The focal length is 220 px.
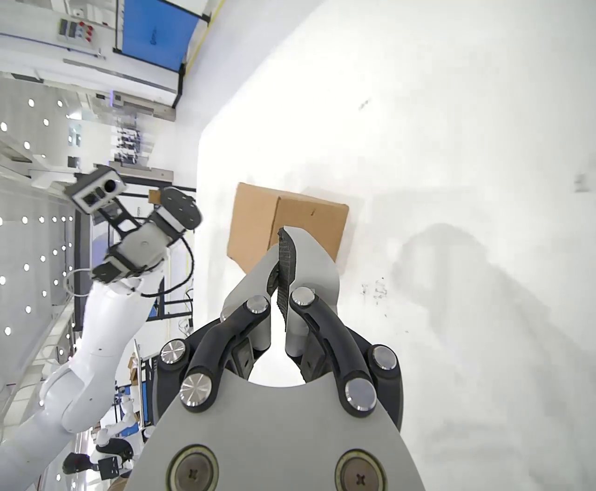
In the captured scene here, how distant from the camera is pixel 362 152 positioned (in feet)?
0.652

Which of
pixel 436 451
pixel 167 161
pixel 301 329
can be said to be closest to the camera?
pixel 301 329

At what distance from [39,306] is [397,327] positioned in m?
6.708

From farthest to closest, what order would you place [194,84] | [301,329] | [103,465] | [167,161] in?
1. [167,161]
2. [194,84]
3. [103,465]
4. [301,329]

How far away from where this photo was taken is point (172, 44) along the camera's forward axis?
9.810ft

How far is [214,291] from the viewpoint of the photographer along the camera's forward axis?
0.550 meters

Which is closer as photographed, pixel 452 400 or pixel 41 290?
pixel 452 400

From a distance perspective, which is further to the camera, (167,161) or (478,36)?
(167,161)

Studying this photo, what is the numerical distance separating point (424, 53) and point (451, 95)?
0.044 metres

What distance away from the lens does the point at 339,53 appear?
0.217 m

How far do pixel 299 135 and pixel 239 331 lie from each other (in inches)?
10.39

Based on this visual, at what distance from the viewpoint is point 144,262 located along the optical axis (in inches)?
11.33

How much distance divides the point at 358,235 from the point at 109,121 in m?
5.198

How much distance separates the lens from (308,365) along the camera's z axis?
0.273 feet

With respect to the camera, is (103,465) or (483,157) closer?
(483,157)

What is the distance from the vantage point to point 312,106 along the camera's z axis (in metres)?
0.254

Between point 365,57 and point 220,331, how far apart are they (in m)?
0.251

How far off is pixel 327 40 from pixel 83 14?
15.389 ft

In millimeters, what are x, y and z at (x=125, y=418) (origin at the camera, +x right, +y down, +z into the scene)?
(-1383, 1607, 1938)

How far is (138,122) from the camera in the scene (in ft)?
13.088

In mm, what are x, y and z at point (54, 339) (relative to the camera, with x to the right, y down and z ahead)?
(-4586, 2034, 4390)

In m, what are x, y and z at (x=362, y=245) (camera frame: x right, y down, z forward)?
(0.074, 0.005, 0.201)

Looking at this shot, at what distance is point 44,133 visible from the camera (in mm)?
3807
